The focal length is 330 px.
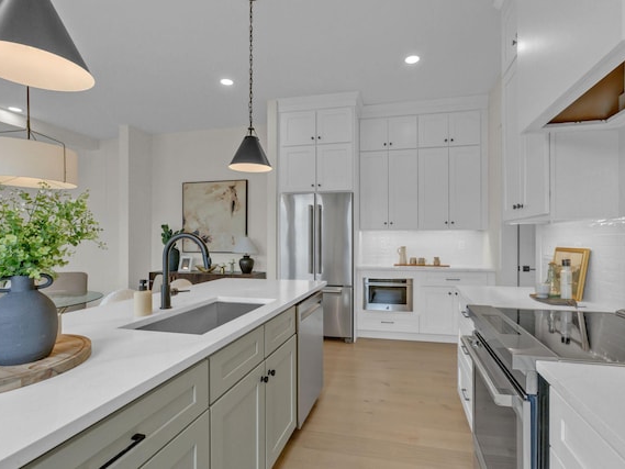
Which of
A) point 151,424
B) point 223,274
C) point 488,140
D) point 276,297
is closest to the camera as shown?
point 151,424

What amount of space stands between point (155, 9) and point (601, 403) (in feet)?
10.9

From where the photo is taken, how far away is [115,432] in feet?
2.49

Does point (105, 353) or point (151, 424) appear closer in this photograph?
point (151, 424)

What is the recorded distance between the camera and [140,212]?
542 cm

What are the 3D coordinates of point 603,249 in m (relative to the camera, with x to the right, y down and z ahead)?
(1.57, 0.08, 1.77)

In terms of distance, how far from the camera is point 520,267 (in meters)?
3.43

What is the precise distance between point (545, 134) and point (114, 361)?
2.17m

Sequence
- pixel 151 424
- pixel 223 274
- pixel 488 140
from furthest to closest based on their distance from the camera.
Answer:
1. pixel 223 274
2. pixel 488 140
3. pixel 151 424

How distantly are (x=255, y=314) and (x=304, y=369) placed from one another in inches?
31.4

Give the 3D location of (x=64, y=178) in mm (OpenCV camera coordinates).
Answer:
(-1688, -381, 2318)

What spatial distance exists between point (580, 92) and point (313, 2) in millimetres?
2020

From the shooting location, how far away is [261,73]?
3.54 meters

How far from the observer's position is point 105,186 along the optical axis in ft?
19.2

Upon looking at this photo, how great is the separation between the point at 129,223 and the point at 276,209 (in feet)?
8.36

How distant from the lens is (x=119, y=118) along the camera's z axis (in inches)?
193

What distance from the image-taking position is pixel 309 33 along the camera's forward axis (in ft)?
9.34

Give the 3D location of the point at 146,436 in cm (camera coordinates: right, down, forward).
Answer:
(-42, 51, 85)

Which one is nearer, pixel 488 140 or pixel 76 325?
pixel 76 325

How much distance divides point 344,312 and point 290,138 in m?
2.26

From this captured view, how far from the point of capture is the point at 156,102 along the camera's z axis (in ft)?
14.3

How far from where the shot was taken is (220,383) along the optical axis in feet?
3.91

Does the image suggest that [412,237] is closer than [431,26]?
No
